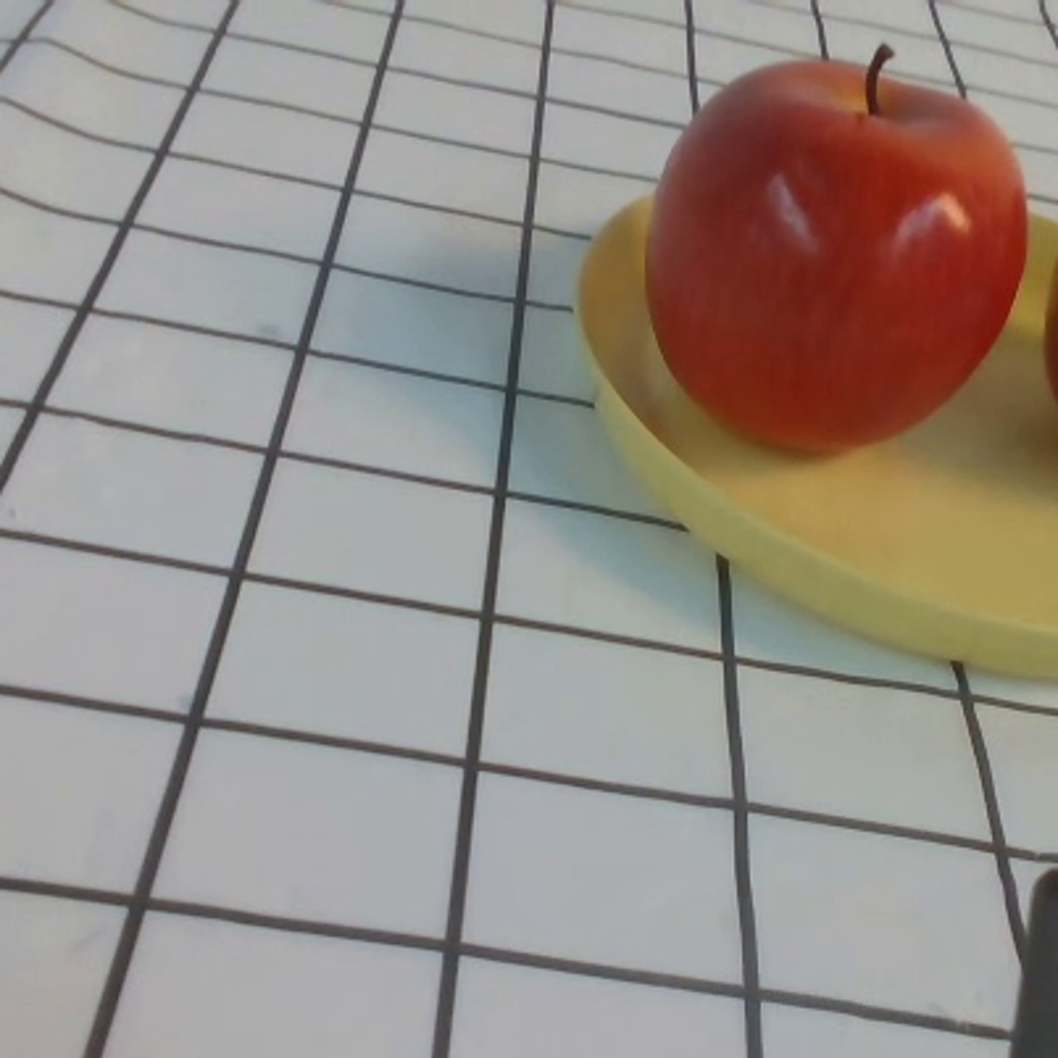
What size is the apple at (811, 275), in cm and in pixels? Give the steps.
Actual span ~ 7.9 cm
Opposite edges: (716, 414), (937, 93)
Span in pixels = sqrt((937 - 716)**2 + (414 - 93)**2) = 390 px
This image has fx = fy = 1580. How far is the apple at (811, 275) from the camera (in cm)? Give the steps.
Distance from the camera = focal length * actual span / span in pixels = 1580 * 7.9 / 390 = 32.0 cm
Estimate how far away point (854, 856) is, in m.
0.278
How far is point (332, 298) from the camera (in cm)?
38.1
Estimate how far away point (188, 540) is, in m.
0.308
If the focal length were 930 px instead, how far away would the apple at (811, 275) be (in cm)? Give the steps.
Distance from the camera = focal length * actual span / span in pixels = 930 * 7.9 / 390 = 18.8 cm
